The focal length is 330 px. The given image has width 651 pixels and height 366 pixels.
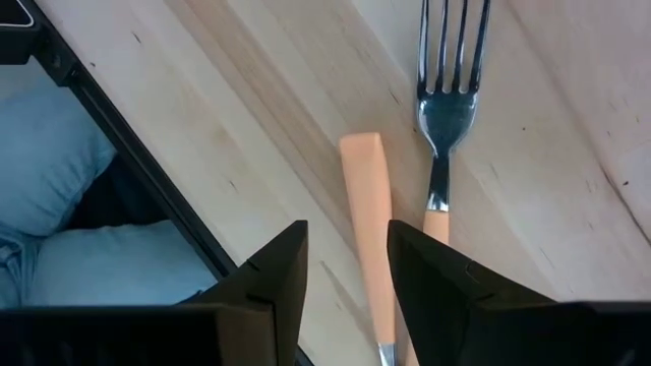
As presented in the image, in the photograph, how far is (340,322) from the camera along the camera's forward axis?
0.188 metres

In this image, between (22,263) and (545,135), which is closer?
(545,135)

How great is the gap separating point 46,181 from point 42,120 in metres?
0.080

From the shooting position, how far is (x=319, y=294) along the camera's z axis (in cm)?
18.7

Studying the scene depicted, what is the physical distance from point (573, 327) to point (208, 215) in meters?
0.185

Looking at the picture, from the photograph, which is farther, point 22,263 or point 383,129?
point 22,263

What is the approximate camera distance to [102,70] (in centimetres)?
18.7

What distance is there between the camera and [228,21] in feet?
0.510

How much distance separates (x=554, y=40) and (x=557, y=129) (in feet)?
0.107

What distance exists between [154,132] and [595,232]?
0.723 ft

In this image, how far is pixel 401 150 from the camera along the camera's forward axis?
14.8cm

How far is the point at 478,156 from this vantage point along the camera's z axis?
138 millimetres

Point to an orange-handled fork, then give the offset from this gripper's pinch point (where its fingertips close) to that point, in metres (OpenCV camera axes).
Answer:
(438, 153), offset (0.038, -0.031, 0.031)

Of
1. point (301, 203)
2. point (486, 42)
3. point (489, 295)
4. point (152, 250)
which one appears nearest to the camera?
point (489, 295)

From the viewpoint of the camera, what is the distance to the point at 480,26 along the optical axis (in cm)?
12.4

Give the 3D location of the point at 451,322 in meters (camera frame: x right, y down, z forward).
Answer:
(0.026, 0.029, 0.067)

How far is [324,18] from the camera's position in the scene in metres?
0.141

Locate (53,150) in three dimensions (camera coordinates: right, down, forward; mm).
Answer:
(-361, -41, 436)
